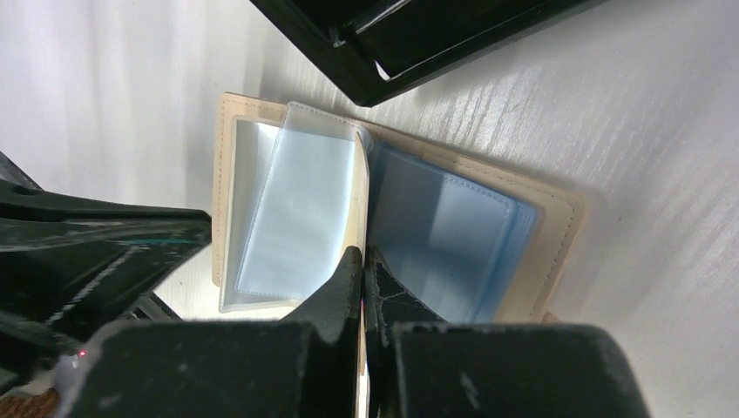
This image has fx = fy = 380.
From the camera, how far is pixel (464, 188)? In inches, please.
5.6in.
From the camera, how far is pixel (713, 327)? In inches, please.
4.3in.
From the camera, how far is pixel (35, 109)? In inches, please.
14.5in.
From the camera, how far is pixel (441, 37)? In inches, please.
4.0in.
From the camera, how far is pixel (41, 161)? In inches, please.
15.3in.
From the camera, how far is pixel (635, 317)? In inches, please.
4.7in.
